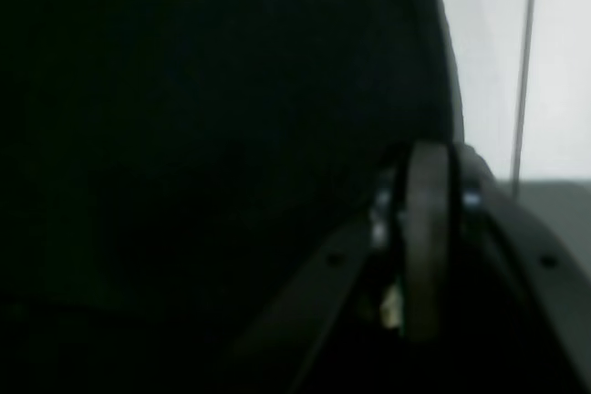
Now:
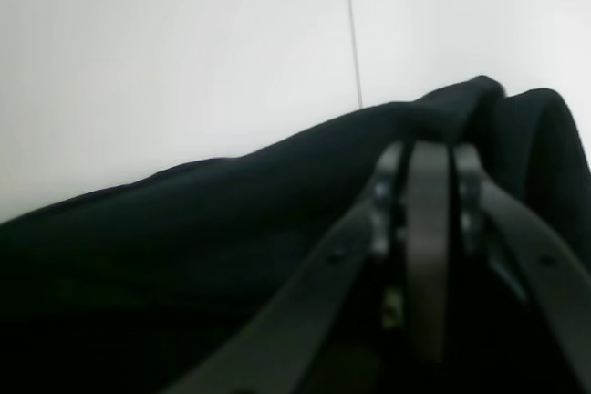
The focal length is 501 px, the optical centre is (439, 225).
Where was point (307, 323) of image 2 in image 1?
on the gripper
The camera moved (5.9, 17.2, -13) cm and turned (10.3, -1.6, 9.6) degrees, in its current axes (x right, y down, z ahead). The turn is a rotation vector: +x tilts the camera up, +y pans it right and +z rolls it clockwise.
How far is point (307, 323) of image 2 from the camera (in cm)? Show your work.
Same point in image 1: it moves with the camera, so can't triangulate
Estimated depth ≈ 7.1 cm
